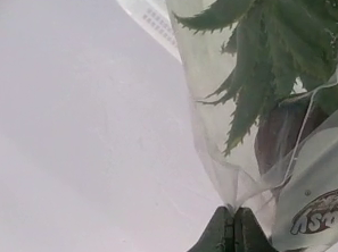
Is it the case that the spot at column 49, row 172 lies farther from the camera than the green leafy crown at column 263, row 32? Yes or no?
Yes.
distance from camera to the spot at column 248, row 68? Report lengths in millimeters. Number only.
130
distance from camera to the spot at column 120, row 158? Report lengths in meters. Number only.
0.913
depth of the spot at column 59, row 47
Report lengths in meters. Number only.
0.929
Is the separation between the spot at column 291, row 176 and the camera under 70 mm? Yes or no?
No.
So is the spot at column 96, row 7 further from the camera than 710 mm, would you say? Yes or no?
Yes.
